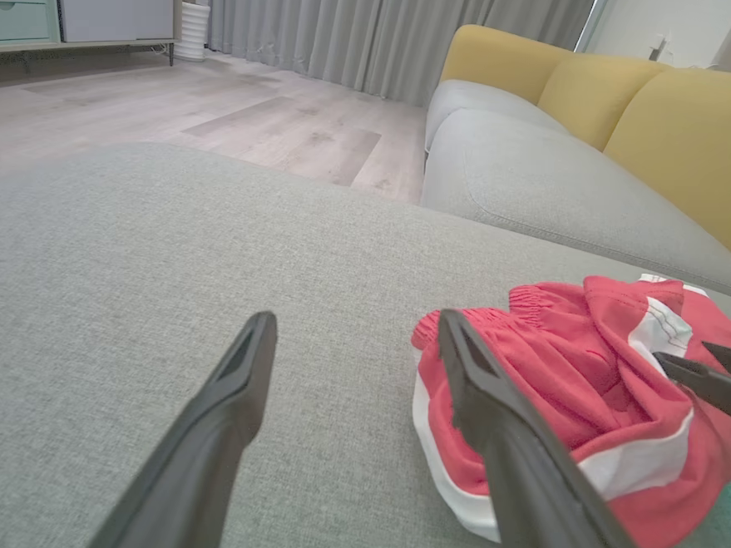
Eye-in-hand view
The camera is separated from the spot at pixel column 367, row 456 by 18.9 centimetres.
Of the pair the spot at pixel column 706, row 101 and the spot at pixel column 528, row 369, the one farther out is the spot at pixel column 706, row 101.
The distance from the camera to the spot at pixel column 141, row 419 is 18.0 centimetres.
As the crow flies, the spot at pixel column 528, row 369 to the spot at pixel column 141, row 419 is 18.2 centimetres.
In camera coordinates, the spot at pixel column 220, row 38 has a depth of 353.8 centimetres.
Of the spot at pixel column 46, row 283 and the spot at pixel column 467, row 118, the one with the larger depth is the spot at pixel column 467, row 118.
